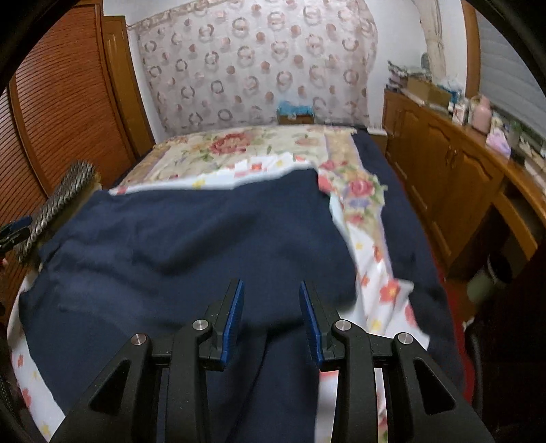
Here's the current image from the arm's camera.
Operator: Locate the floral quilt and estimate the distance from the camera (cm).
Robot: x=238, y=147, 111 centimeters
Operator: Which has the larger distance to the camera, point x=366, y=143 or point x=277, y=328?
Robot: point x=366, y=143
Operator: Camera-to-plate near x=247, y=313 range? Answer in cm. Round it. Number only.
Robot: Plate not visible
